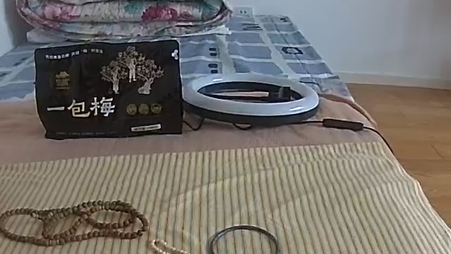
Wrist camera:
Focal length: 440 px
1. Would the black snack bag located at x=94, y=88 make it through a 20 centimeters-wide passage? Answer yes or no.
Yes.
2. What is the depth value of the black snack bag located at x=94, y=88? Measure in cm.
Roughly 64.5 centimeters.
